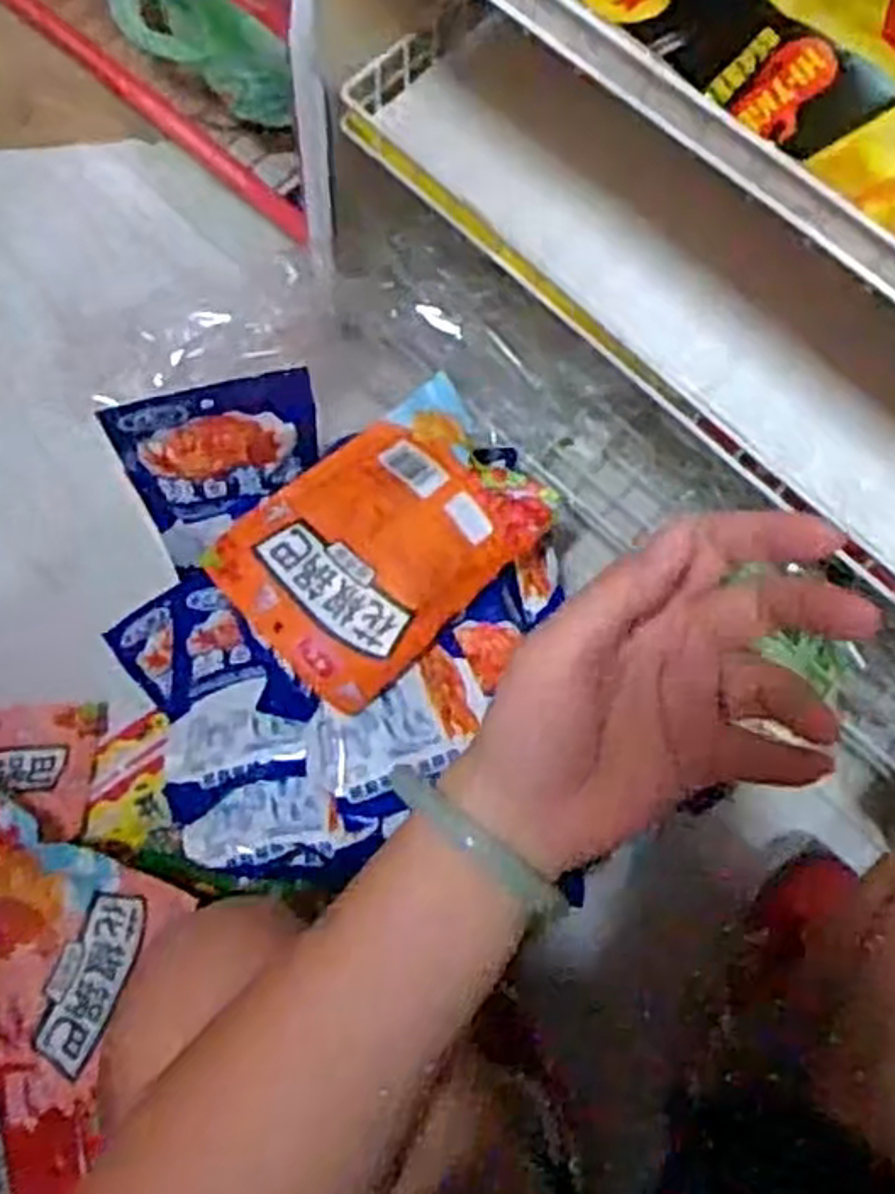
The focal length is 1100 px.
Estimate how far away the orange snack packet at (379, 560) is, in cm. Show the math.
Edges: (293, 675), (519, 470)
Real span ≈ 21.1 cm
Apparent span = √((519 − 293)² + (675 − 470)²) = 305 px
Distance from the camera = focal length × real span ÷ apparent span = 1100 × 21.1 ÷ 305 = 76.1 cm
